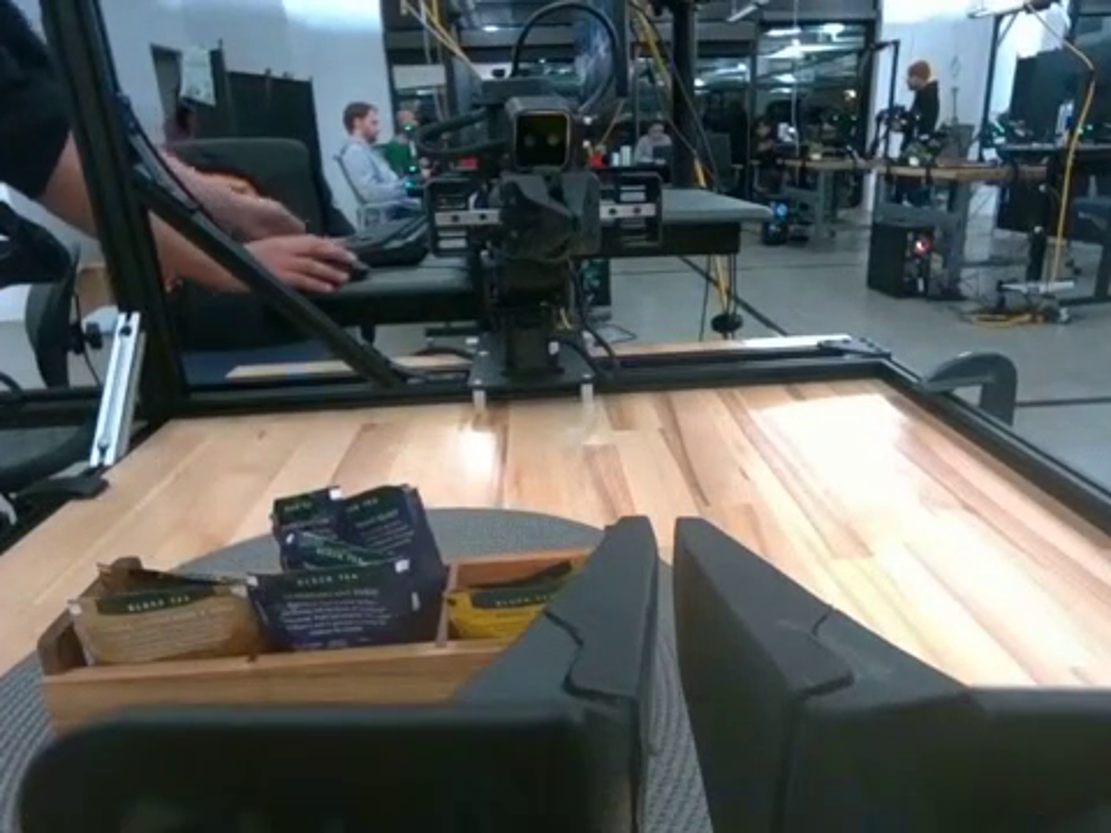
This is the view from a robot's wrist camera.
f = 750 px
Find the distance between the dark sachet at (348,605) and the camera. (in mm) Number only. 315
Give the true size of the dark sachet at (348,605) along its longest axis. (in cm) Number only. 6.6
